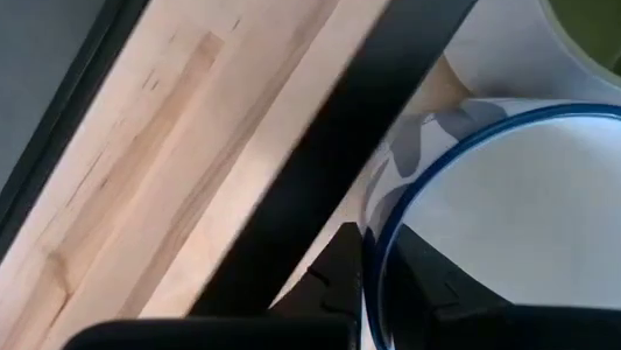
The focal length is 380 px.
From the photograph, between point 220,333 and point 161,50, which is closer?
point 220,333

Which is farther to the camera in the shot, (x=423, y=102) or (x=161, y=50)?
(x=161, y=50)

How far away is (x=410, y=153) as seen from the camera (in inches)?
3.80

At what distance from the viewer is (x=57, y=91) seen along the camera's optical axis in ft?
0.794

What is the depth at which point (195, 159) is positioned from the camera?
0.796ft

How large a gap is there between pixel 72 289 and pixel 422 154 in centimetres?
26.5

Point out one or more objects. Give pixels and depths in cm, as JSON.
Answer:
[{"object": "blue-patterned mug", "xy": [538, 221], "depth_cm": 10.6}]

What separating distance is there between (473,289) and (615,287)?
66mm

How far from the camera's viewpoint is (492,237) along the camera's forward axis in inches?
4.19

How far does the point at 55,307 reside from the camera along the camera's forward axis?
263 mm

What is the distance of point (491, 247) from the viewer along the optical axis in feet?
0.349

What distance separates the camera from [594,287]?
3.98 inches

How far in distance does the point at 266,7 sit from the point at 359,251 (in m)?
0.188

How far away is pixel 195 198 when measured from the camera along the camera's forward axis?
0.808 ft

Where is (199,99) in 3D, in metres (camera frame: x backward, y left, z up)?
(-0.237, 0.068, 0.046)

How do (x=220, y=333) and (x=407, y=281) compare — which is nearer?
(x=220, y=333)

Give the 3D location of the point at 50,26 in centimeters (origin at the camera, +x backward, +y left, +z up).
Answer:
(-24.5, 16.2, 9.3)

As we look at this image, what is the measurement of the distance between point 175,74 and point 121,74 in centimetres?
3.3
